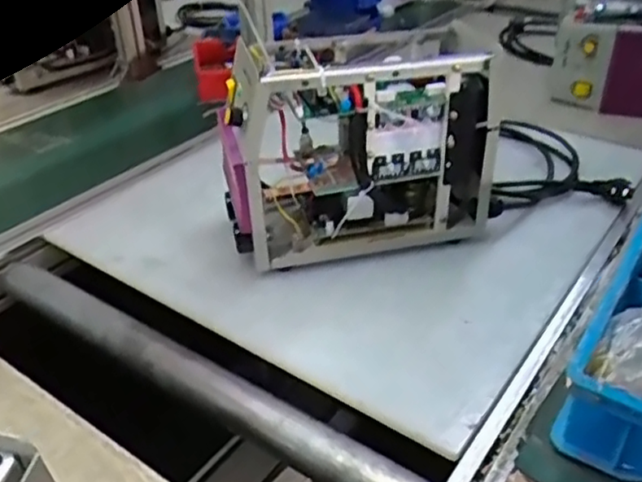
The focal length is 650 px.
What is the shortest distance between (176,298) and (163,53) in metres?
0.870

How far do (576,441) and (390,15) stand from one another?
1.297m

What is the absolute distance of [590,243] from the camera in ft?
2.749

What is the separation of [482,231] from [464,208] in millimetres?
40

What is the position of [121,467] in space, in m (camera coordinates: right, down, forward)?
(-0.169, 0.192, 0.549)

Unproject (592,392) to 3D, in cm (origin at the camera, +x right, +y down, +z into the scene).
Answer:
(20.2, 11.2, 48.3)

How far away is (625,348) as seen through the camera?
0.519 m

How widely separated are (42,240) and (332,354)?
42.6cm

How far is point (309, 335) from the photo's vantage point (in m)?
0.702

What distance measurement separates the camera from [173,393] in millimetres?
668

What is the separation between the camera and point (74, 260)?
83.2 cm

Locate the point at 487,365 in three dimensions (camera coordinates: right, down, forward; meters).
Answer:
(0.169, 0.126, 0.655)

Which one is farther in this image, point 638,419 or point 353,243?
point 353,243

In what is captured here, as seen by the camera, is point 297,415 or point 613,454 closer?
point 613,454

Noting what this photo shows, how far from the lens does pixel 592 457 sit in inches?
20.48

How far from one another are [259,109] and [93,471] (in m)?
0.367

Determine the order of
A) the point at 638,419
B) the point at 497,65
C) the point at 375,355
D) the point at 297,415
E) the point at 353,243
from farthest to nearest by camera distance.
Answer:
the point at 497,65 > the point at 353,243 > the point at 375,355 > the point at 297,415 > the point at 638,419

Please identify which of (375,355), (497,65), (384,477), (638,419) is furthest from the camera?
(497,65)

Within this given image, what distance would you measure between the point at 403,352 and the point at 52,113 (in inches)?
33.32

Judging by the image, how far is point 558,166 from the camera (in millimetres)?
960

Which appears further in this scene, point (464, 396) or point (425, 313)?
point (425, 313)

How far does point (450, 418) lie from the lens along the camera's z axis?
586mm

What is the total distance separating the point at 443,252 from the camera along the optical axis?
30.83 inches
